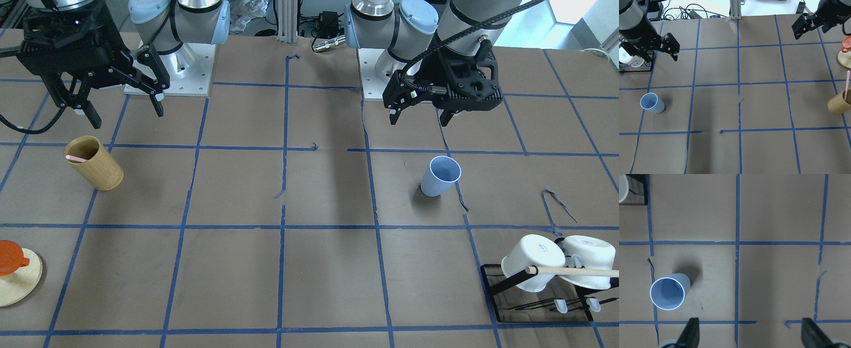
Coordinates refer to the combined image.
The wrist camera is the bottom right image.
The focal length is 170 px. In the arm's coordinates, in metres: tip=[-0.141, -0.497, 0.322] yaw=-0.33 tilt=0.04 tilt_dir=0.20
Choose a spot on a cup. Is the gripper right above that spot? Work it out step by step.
Cup: pixel (667, 294)
Going straight down, the gripper lands at: (737, 270)
Gap right in the image ≈ -0.188 m
Gap up in the image ≈ -0.051 m
Image right, in the arm's axes = (cos(yaw), sin(yaw)) = (cos(-0.33), sin(-0.33)) = (0.946, -0.324)
Image up, in the arm's axes = (-sin(yaw), cos(yaw)) = (0.324, 0.946)
Move = gap right × image right + gap up × image up = -0.188 × (0.946, -0.324) + (-0.051) × (0.324, 0.946) = (-0.194, 0.013) m
Goal = tip + move = (-0.141, -0.497) + (-0.194, 0.013) = (-0.335, -0.484) m
Length of the move = √((-0.194)² + 0.013²) = 0.194 m
Lined up (within 0.02 m)? 0.194 ≥ 0.02, so no
